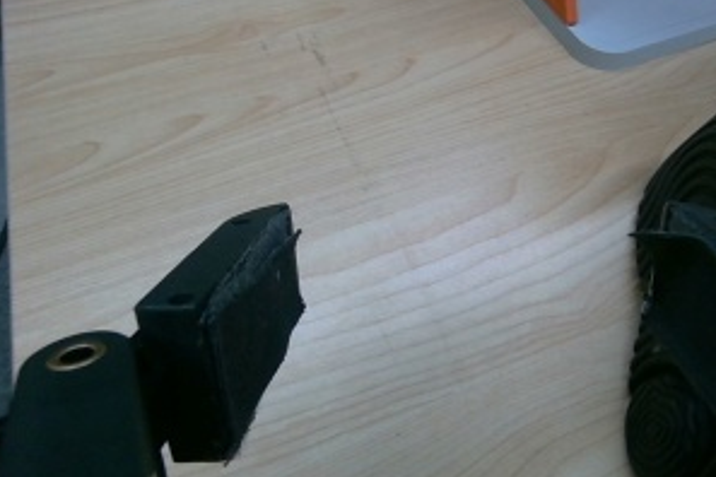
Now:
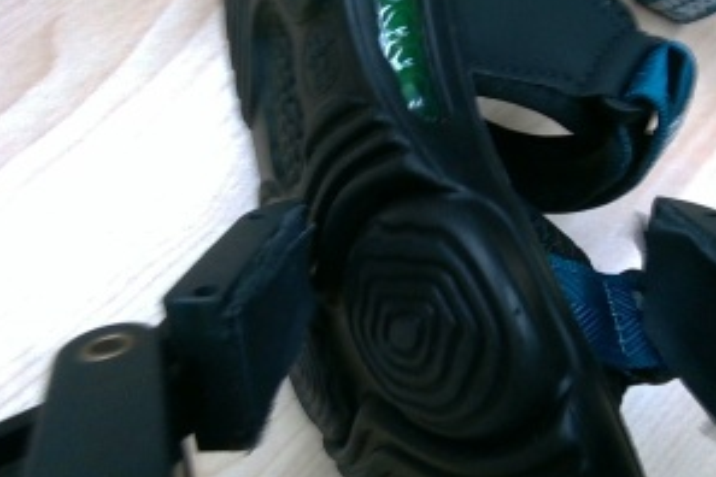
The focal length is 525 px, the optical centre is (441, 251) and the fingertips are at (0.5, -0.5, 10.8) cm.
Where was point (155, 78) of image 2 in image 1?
[570, 225]
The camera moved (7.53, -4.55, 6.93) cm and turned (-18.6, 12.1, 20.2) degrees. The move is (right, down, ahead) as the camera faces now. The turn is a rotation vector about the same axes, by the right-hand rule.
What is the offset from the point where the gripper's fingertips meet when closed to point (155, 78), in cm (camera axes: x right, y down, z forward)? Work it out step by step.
Same point in image 1: (570, 225)
Lens distortion: small
With the camera's turn undone = (570, 225) rotated by (18.6, -12.1, -20.2) degrees = (415, 24)
Disparity in x = 415 − 155 = 260 px
Pixels from centre = 415 − 441 = -26 px
Depth = (focal length × move right − pixels from centre × move ahead) / disparity = (525 × 7.53 − (-26) × 6.93) / 260 = (3953.25 − (-180.18)) / 260 = 4133.43 / 260 = 15.9 cm
Right of the camera = (x − centre x) × depth / focal length = (155 − 441) × 15.9 / 525 = -8.7 cm
Down from the camera = (y − centre y) × depth / focal length = (78 − 251) × 15.9 / 525 = -5.2 cm
From the fingertips = (right, down, depth) − fingertips = (-8.7, -5.2, 15.9) − (0.5, -0.5, 10.8) = (-9.2, -4.7, 5.1) cm
Is that point where the fingertips would close? no
